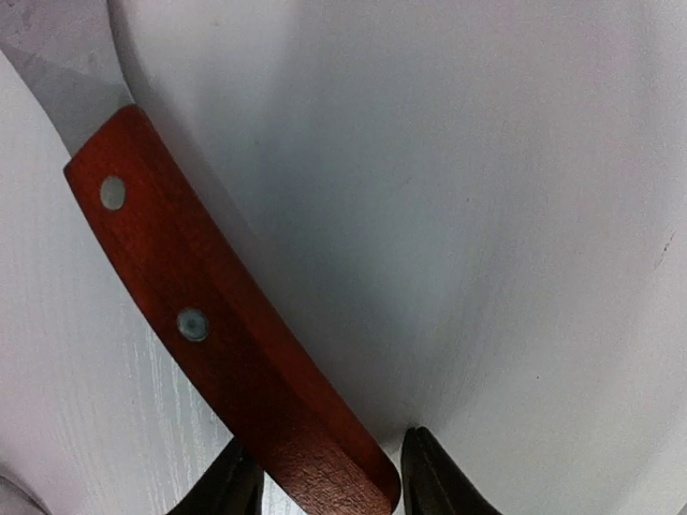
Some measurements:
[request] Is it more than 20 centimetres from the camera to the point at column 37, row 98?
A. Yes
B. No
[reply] B
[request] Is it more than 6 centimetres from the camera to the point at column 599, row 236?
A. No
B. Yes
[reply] B
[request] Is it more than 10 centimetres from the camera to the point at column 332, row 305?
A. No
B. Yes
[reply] A
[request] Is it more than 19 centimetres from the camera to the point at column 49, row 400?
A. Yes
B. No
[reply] B
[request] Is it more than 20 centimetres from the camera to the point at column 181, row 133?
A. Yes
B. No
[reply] B
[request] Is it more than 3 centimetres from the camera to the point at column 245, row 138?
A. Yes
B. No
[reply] A
